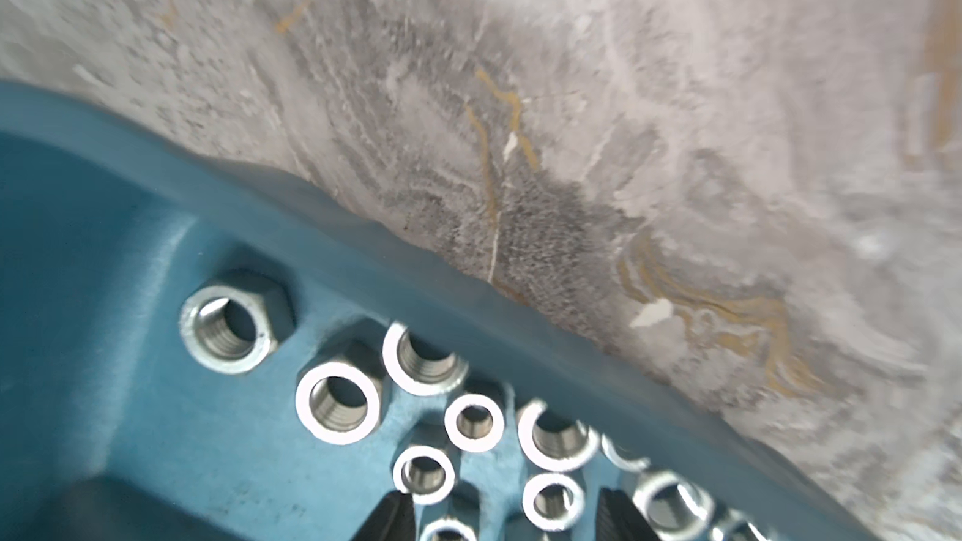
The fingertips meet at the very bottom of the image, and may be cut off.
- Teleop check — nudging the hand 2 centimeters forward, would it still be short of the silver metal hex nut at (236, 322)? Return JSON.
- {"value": true}
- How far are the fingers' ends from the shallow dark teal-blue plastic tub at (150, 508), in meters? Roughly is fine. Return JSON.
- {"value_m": 0.12}
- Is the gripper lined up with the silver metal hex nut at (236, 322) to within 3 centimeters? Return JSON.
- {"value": false}
